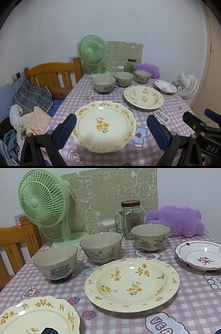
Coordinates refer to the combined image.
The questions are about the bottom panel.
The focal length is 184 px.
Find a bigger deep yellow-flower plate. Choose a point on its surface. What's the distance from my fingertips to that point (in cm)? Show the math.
Where the fingertips would meet: pixel (137, 327), depth ≈ 12.9 cm
Bigger deep yellow-flower plate: pixel (132, 284), depth ≈ 43.2 cm
Ahead = object depth - fingertip depth = 43.2 - 12.9 = 30.3 cm
Right of the fingertips ≈ -1.0 cm
Down from the fingertips ≈ -2.0 cm
Straight-line distance = √(ahead² + right² + down²) = √(30.3² + (-1.0)² + (-2.0)²) = 30.4 cm
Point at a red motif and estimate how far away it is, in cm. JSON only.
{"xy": [206, 261], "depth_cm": 50.2}
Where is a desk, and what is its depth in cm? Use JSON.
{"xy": [212, 299], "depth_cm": 37.2}
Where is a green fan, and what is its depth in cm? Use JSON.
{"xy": [45, 202], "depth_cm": 49.2}
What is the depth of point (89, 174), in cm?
64.5
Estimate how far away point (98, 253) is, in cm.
47.9
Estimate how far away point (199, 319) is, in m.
0.331
